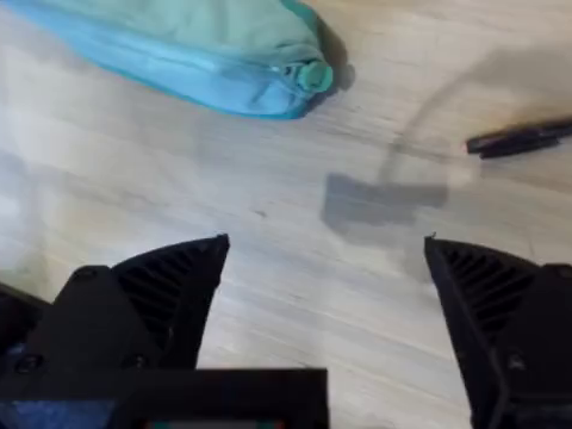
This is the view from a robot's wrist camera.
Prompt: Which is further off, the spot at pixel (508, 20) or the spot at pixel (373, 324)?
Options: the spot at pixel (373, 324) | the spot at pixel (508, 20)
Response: the spot at pixel (373, 324)

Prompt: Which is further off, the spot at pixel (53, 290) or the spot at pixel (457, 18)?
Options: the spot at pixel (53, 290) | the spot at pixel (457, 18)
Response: the spot at pixel (53, 290)

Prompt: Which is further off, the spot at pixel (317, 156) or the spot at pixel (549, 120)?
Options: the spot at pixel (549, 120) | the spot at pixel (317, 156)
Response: the spot at pixel (317, 156)

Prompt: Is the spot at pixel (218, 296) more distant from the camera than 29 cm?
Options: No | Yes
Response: Yes

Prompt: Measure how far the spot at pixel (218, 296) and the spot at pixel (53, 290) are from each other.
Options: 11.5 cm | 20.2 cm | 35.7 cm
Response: 20.2 cm

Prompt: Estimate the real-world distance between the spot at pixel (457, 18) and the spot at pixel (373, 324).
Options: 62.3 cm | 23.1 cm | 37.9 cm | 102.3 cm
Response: 23.1 cm

